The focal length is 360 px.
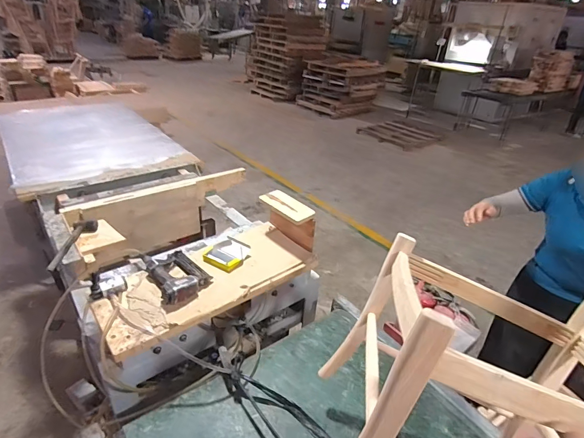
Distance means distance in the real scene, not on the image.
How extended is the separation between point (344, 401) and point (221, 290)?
0.509 metres

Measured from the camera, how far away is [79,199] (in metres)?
1.759

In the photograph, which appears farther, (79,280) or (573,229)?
(79,280)

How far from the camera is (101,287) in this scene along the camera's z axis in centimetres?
113.3

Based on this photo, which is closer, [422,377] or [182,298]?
[422,377]

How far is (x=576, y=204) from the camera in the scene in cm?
123.0

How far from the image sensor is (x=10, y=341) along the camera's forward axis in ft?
7.113

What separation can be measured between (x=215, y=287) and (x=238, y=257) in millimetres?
161

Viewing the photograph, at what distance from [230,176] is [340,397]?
1.448m

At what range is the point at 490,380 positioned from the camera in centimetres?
46.5

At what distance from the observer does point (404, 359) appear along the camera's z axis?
18.66 inches

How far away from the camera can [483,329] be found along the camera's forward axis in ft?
5.332

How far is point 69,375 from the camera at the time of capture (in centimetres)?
199.3

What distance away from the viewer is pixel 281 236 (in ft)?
4.756

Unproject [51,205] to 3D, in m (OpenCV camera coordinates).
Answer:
(-1.213, -0.068, 1.792)

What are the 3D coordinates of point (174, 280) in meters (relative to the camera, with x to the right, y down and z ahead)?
(-0.370, 0.195, 1.122)

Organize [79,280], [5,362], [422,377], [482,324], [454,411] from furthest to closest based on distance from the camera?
[5,362] > [482,324] > [79,280] > [454,411] > [422,377]

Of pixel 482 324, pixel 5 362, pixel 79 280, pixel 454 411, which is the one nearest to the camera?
pixel 454 411

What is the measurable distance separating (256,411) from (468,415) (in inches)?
24.45

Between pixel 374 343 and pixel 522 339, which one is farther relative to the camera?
pixel 522 339

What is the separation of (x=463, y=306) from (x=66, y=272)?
5.564ft

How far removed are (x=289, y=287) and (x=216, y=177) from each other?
3.053 feet

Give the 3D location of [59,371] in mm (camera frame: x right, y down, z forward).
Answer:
(-1301, 854, 1992)
